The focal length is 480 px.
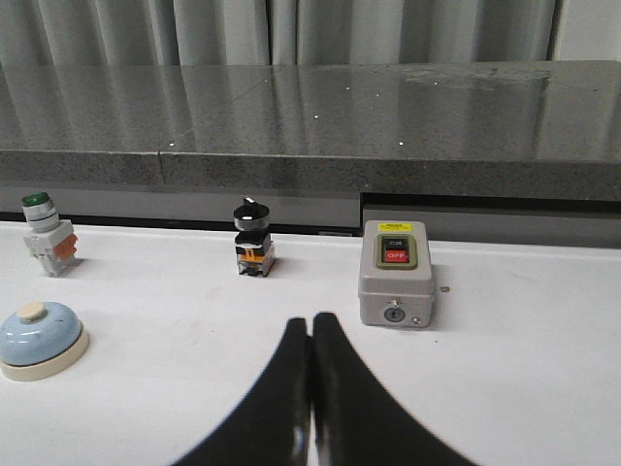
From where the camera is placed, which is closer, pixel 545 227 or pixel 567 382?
pixel 567 382

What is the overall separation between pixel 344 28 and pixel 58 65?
0.687 meters

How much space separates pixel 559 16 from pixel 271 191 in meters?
0.793

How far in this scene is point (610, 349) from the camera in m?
0.364

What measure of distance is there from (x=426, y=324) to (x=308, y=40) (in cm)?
80.1

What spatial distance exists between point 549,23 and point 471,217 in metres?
0.694

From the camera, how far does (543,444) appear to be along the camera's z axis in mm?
293

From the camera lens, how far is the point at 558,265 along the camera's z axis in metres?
0.468

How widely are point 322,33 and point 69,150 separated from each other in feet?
2.171

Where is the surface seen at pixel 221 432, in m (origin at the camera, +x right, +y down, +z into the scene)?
(-0.012, 0.030, 0.068)

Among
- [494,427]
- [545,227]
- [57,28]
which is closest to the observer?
[494,427]

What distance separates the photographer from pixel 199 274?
0.479m

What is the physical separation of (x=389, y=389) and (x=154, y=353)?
0.601ft

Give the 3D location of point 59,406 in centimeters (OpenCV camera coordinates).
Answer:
(-17.2, 12.8, 33.4)

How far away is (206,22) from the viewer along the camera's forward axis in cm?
107.3

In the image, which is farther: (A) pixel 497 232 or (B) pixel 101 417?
(A) pixel 497 232

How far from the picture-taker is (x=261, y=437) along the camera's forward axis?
0.218 ft

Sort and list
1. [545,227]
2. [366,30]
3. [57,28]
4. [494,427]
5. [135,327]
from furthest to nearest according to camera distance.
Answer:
[57,28], [366,30], [545,227], [135,327], [494,427]

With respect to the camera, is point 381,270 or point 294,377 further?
point 381,270

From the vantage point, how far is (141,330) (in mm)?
405

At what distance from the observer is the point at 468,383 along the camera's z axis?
0.338 metres

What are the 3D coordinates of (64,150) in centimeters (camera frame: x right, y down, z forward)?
(-27.6, -8.0, 54.7)

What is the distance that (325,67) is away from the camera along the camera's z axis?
1.010 m
